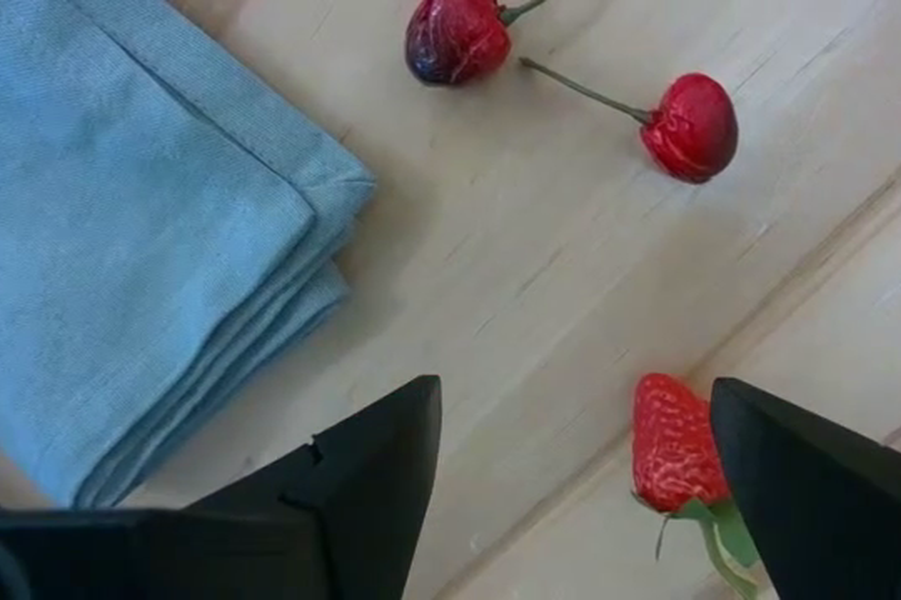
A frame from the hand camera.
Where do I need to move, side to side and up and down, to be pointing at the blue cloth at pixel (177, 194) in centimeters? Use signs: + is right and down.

(-9.4, -3.7)

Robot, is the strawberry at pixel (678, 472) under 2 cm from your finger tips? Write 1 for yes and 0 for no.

0

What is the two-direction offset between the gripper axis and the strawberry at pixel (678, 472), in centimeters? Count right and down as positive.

(2.5, 2.4)

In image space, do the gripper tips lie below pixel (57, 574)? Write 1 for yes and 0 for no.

0

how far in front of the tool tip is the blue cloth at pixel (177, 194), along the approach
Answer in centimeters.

3.2

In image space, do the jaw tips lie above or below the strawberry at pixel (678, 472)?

above

